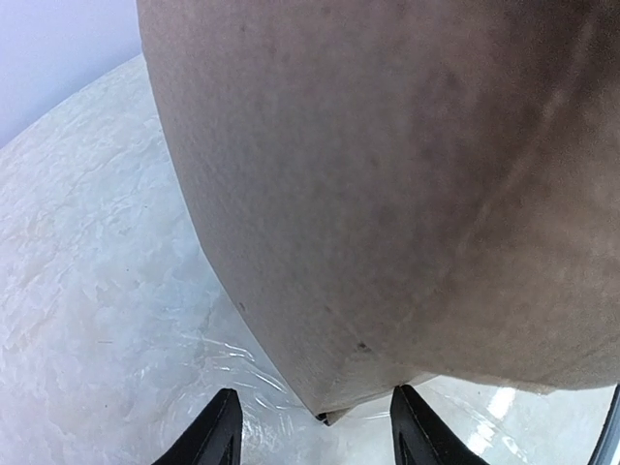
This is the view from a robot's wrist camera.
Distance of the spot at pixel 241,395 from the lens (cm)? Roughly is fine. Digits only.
19
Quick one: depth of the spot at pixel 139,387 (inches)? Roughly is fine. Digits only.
7
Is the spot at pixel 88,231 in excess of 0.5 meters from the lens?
No.
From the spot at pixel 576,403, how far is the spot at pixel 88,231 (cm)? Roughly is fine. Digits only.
41
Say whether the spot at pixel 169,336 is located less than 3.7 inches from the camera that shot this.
No.
